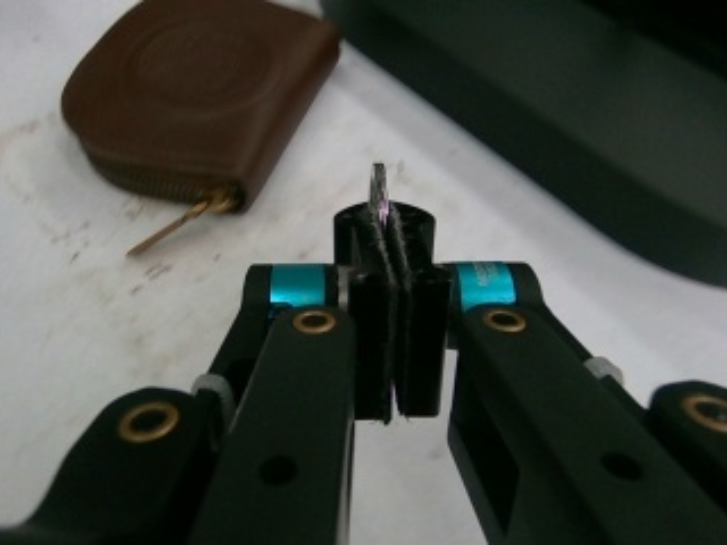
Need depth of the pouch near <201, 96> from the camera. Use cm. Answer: 18.1cm.
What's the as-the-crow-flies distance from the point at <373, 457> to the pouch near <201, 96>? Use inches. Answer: 5.5in.
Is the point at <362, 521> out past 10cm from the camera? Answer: Yes.
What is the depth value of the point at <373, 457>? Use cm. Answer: 14.3cm.
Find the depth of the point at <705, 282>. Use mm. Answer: 187mm.
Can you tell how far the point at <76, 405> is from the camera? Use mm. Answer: 143mm.
